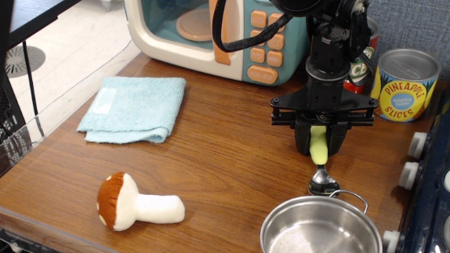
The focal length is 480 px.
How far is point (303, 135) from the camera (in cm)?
48.4
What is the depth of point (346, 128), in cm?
47.1
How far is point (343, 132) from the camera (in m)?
0.477
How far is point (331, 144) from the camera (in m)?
0.508
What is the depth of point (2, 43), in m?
0.143
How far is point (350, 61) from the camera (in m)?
0.412
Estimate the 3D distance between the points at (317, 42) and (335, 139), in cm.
11.4
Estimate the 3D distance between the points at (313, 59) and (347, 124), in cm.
8.1
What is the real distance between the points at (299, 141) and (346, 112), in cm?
5.5
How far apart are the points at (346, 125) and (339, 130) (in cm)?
0.9
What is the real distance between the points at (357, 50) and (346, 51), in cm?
0.9
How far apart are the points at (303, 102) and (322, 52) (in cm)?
6.7
